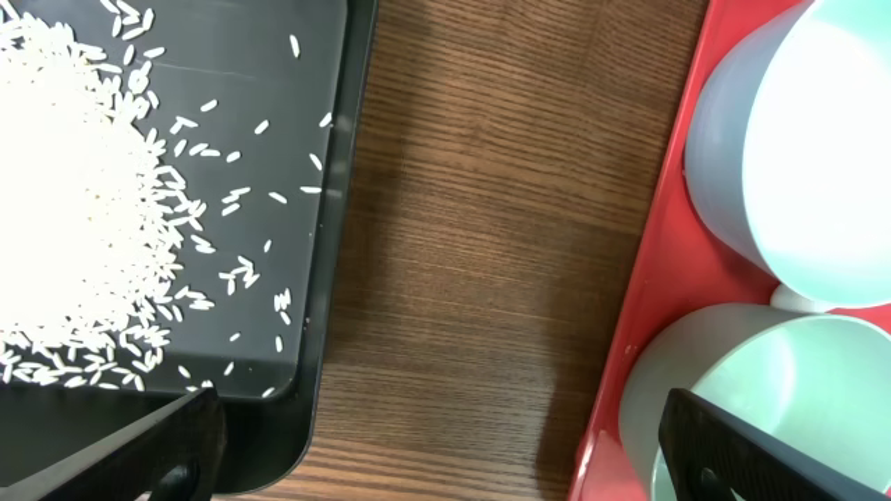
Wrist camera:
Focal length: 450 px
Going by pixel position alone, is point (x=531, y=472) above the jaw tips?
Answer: No.
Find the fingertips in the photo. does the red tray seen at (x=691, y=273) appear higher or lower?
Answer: Higher.
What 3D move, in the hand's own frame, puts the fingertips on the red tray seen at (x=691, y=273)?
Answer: 11.3cm right, 2.8cm down and 11.1cm forward.
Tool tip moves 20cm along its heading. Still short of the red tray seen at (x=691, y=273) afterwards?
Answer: No.
